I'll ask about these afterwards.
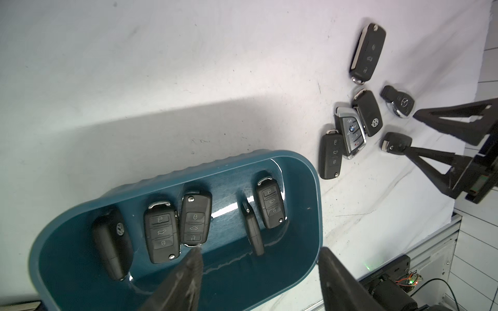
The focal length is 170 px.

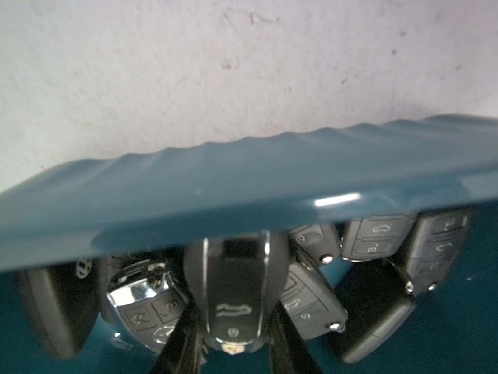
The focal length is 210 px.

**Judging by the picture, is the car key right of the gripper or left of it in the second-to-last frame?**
left

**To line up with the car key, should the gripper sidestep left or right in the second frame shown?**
right

